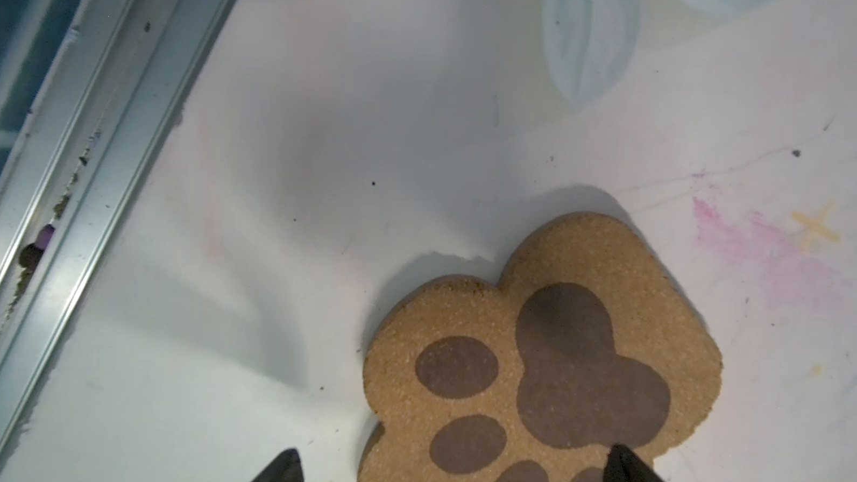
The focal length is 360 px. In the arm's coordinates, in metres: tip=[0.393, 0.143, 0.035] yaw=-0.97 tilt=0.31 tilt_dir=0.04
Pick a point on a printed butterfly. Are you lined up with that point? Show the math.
Printed butterfly: at (592, 13)
Spot straight below the gripper: (444, 398)
Gap right in the picture ≈ 0.044 m
Gap up in the picture ≈ 0.107 m
Picture right, in the arm's axes = (cos(yaw), sin(yaw)) = (cos(-0.97), sin(-0.97)) = (0.565, -0.825)
Picture up, in the arm's axes = (-sin(yaw), cos(yaw)) = (0.825, 0.565)
Move = gap right × picture right + gap up × picture up = 0.044 × (0.565, -0.825) + 0.107 × (0.825, 0.565) = (0.113, 0.024) m
Target = tip + move = (0.393, 0.143) + (0.113, 0.024) = (0.506, 0.167) m
Length of the move = √(0.113² + 0.024²) = 0.116 m
Lined up (within 0.02 m)? 0.116 ≥ 0.02, so no
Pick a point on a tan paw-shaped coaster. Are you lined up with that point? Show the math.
Tan paw-shaped coaster: at (542, 382)
Spot straight below the gripper: (444, 398)
Gap right in the picture ≈ 0.034 m
Gap up in the picture ≈ 0.001 m
Picture right, in the arm's axes = (cos(yaw), sin(yaw)) = (cos(-0.97), sin(-0.97)) = (0.565, -0.825)
Picture up, in the arm's axes = (-sin(yaw), cos(yaw)) = (0.825, 0.565)
Move = gap right × picture right + gap up × picture up = 0.034 × (0.565, -0.825) + 0.001 × (0.825, 0.565) = (0.020, -0.027) m
Target = tip + move = (0.393, 0.143) + (0.020, -0.027) = (0.413, 0.116) m
Length of the move = √(0.020² + (-0.027)²) = 0.034 m
Lined up (within 0.02 m)? 0.034 ≥ 0.02, so no
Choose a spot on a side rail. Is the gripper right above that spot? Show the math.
Side rail: at (88, 125)
Spot straight below the gripper: (444, 398)
Gap right in the picture ≈ -0.088 m
Gap up in the picture ≈ 0.079 m
Picture right, in the arm's axes = (cos(yaw), sin(yaw)) = (cos(-0.97), sin(-0.97)) = (0.565, -0.825)
Picture up, in the arm's axes = (-sin(yaw), cos(yaw)) = (0.825, 0.565)
Move = gap right × picture right + gap up × picture up = -0.088 × (0.565, -0.825) + 0.079 × (0.825, 0.565) = (0.015, 0.117) m
Target = tip + move = (0.393, 0.143) + (0.015, 0.117) = (0.408, 0.260) m
Length of the move = √(0.015² + 0.117²) = 0.118 m
Lined up (within 0.02 m)? 0.118 ≥ 0.02, so no
